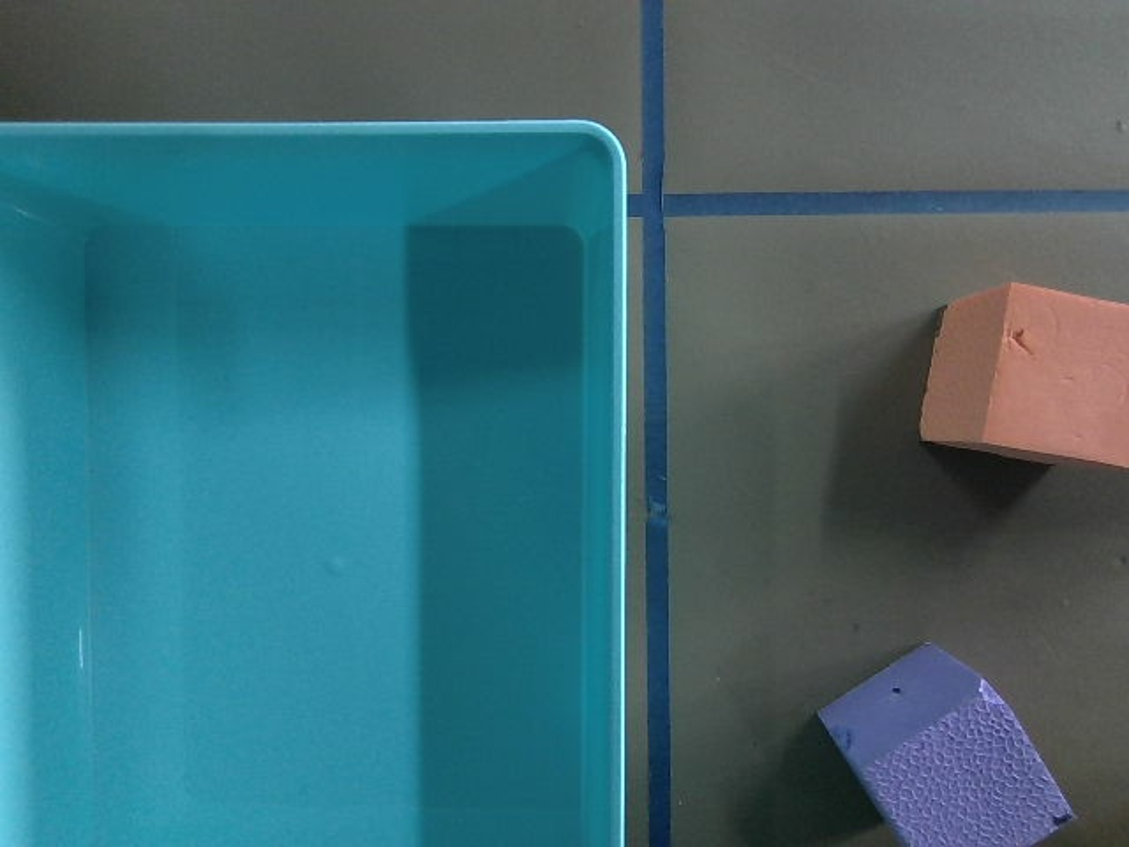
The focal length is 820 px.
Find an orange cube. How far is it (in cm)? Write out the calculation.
Pixel: (1029, 371)
Edges: (1021, 458), (1052, 292)
Size in pixels = √((1052 - 1021)² + (458 - 292)²) = 169 px
Actual size ≈ 6.3 cm
Distance from the camera = focal length × actual size / size in pixels = 820 × 6.3 / 169 = 30.6 cm
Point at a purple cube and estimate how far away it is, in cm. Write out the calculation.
Pixel: (935, 745)
Edges: (878, 809), (1016, 720)
Size in pixels = √((1016 - 878)² + (809 - 720)²) = 164 px
Actual size ≈ 6.2 cm
Distance from the camera = focal length × actual size / size in pixels = 820 × 6.2 / 164 = 31.0 cm
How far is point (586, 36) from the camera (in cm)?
36.0
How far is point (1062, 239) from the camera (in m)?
0.36
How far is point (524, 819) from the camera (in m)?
0.37
